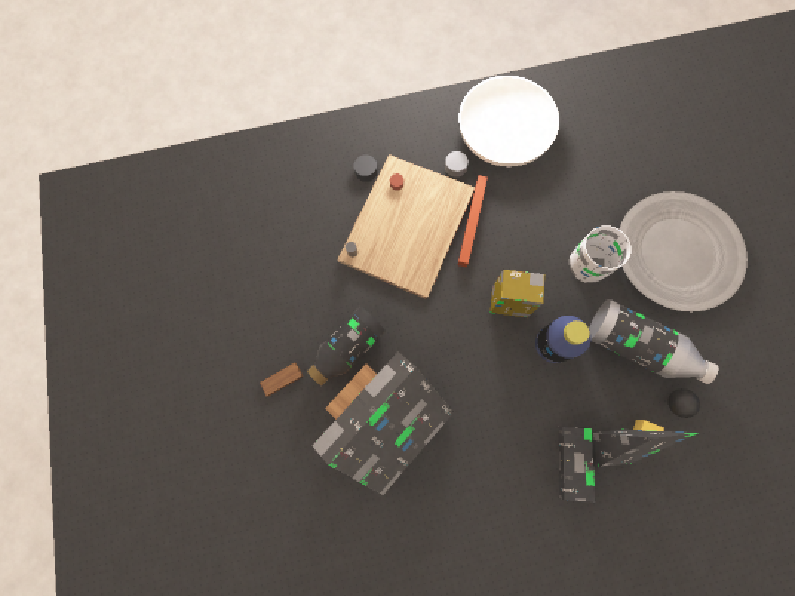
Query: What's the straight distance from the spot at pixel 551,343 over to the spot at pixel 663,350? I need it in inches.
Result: 6.2 inches
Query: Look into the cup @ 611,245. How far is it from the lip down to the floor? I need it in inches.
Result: 3.1 inches
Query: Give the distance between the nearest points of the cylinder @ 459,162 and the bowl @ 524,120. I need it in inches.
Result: 0.4 inches
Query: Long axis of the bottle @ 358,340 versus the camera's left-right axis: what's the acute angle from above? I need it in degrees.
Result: 46°
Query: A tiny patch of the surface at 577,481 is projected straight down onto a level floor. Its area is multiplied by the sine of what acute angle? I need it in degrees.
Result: 90°
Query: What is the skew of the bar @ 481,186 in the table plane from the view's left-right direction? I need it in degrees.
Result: 76°
